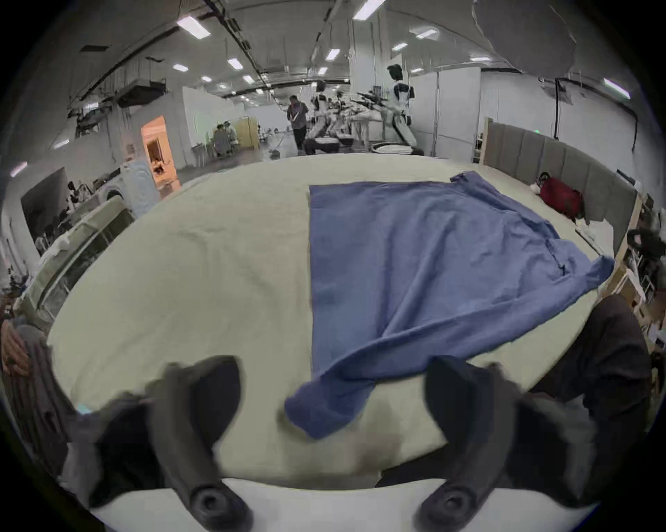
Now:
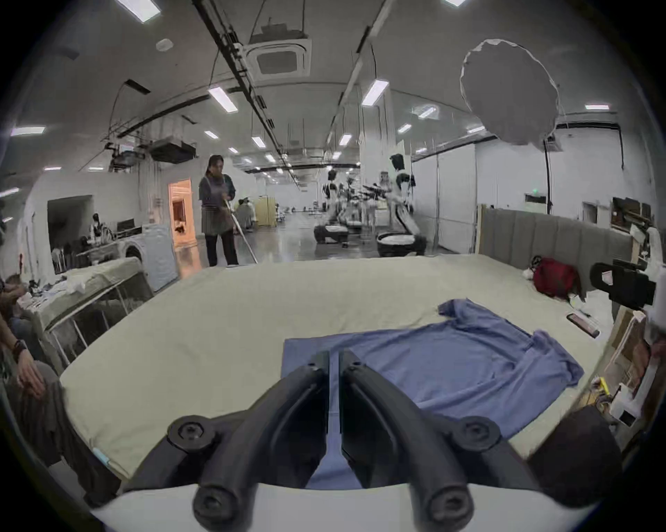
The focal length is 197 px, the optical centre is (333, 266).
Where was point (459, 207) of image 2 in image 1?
[458, 125]
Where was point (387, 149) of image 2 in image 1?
[381, 65]
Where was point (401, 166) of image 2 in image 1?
[399, 77]
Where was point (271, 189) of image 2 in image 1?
[250, 112]
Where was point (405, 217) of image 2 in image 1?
[403, 127]
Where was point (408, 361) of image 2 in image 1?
[454, 215]
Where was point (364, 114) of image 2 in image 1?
[355, 30]
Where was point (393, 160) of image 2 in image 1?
[391, 70]
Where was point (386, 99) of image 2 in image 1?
[381, 16]
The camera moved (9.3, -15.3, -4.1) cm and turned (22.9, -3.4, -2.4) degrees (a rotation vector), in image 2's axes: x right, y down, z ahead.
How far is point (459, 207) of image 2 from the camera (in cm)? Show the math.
Same point in image 1: (458, 125)
Lens distortion: too large to triangulate
Depth ≈ 267.9 cm
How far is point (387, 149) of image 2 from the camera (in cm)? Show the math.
Same point in image 1: (381, 65)
Lens distortion: too large to triangulate
Depth ≈ 541.2 cm
